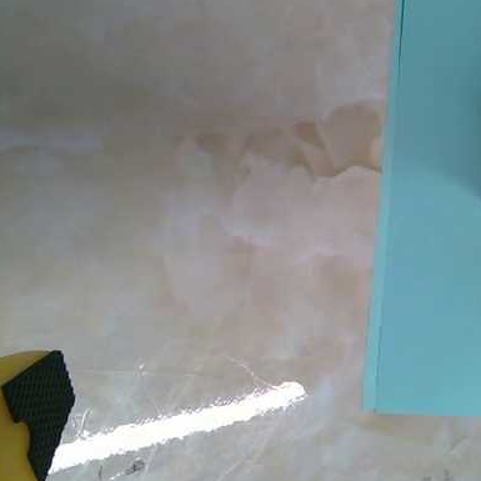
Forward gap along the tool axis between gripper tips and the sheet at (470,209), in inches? 4.7 inches.
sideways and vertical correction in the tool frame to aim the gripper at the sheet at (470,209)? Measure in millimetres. Right: 69 millimetres and down: 24 millimetres.
